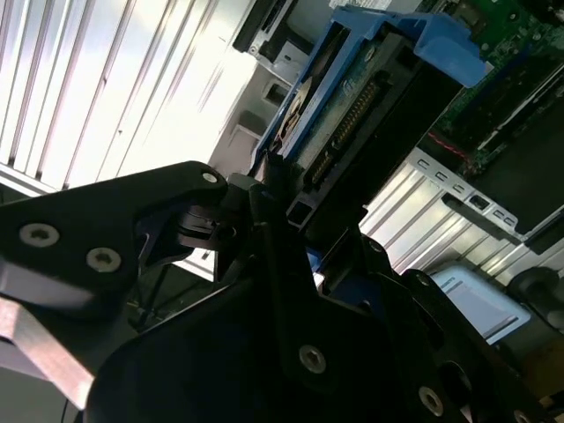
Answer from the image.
> How far does the surface at (x=367, y=127) lie from the point of view of this shot?
(1) 7.2 centimetres (2) 11.2 centimetres
(2)
> Depth estimate for the surface at (x=358, y=213), please.
(1) 8.7 centimetres (2) 12.6 centimetres
(2)
> Of the two, the surface at (x=223, y=322) and the surface at (x=384, y=290), which one is farther back?
(1) the surface at (x=223, y=322) (2) the surface at (x=384, y=290)
(2)
> I'm trying to figure out if the surface at (x=92, y=190) or the surface at (x=493, y=136) is closer to the camera. Which?
(1) the surface at (x=92, y=190) (2) the surface at (x=493, y=136)
(1)
> how far apart the surface at (x=493, y=136) and the surface at (x=358, y=213)
(1) 26.5 centimetres (2) 41.6 centimetres
(2)
> From this vantage point, how far off is the surface at (x=498, y=279)?
(1) 60.7 centimetres (2) 28.0 centimetres (3) 89.3 centimetres (4) 41.2 centimetres
(1)
> What is the true 3D distance from the surface at (x=498, y=279) to the surface at (x=384, y=290)?
(1) 38.8 centimetres (2) 62.8 centimetres (3) 24.0 centimetres
(2)
